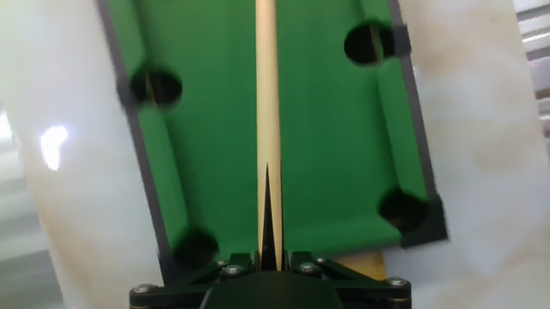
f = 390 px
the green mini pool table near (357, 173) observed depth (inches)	13.1
